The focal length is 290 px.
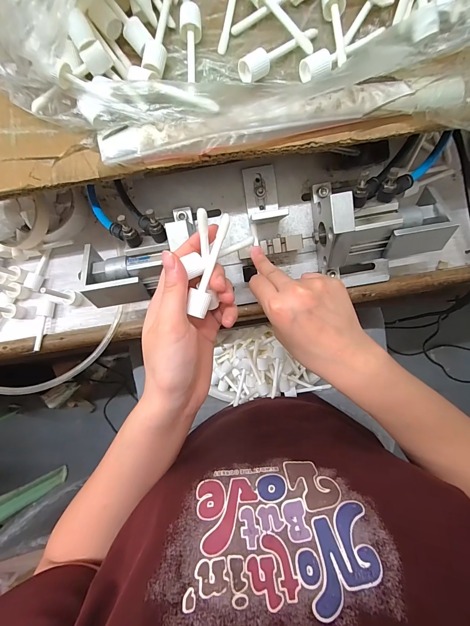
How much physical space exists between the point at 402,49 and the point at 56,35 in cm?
27.2

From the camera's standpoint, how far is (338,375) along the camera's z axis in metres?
0.243

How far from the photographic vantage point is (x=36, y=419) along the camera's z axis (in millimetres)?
1141

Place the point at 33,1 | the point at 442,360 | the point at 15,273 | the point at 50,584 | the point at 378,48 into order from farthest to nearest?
the point at 442,360
the point at 15,273
the point at 378,48
the point at 50,584
the point at 33,1

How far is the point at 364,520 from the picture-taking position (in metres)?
0.183

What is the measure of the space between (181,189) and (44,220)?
177mm

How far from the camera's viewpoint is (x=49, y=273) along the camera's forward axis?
39.4 centimetres

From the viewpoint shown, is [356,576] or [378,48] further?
[378,48]

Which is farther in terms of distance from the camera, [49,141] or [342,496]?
[49,141]

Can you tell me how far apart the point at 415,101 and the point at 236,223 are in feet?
0.623

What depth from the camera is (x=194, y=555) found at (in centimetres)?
17.8

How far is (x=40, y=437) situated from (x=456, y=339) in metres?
1.663

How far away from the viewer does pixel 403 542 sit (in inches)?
6.67

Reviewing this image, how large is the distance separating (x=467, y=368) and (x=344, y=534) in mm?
1192

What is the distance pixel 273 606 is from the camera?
0.157 meters

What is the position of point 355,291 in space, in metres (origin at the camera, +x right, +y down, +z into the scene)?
(0.149, -0.027, 0.362)

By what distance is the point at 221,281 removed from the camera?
229 millimetres

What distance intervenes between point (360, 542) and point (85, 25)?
1.378 ft

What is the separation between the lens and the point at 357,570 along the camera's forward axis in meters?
0.165

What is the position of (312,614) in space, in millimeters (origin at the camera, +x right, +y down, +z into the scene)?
(41, 158, 153)

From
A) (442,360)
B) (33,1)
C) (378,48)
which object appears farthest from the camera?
(442,360)

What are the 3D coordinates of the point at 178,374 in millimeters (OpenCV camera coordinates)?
(-39, 43, 203)
